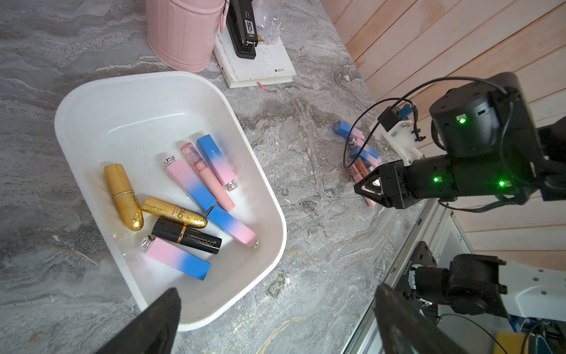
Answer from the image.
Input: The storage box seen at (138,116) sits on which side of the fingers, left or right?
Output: left
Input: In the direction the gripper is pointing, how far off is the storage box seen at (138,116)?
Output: about 7.7 inches
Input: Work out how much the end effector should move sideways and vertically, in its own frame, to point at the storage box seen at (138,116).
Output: left: 6.9 inches and up: 1.7 inches
